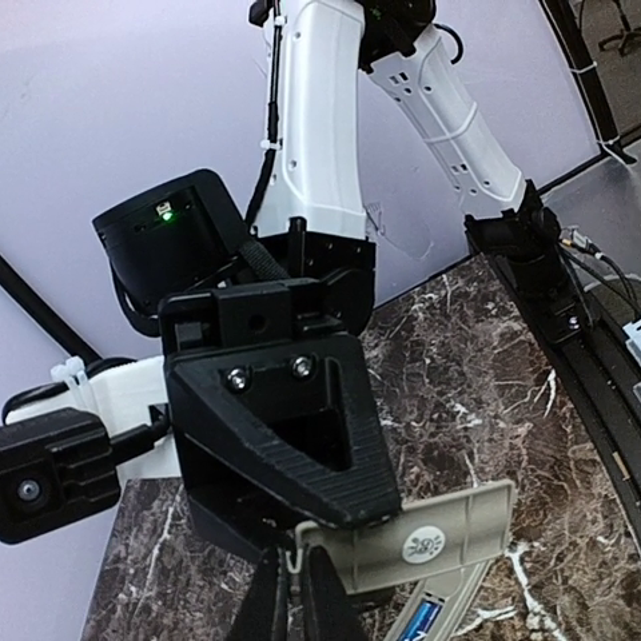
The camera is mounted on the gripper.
forward gap from the gripper tips along the tool axis to the blue battery (centimetres): 11.7
Image-frame vertical shift to point the jaws at the blue battery: down
the blue battery side relative to gripper (left/right): right
